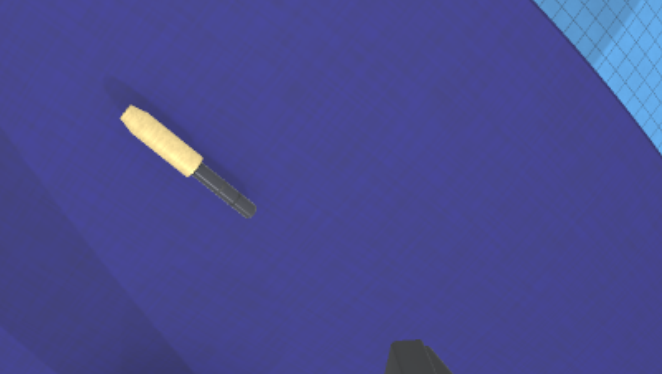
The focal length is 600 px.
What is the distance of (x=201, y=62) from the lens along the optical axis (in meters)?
0.213

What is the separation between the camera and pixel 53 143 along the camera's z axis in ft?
0.701

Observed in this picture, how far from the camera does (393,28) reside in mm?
221

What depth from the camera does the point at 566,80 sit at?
24.3 centimetres

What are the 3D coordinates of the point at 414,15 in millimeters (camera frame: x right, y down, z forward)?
(33, -64, 220)

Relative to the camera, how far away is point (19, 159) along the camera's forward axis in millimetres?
214

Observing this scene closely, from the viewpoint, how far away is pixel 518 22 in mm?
229

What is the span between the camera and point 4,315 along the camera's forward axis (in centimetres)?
24.0

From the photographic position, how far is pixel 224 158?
0.229 m

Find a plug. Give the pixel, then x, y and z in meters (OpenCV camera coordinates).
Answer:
(182, 158), at (-0.055, -0.011, 0.216)
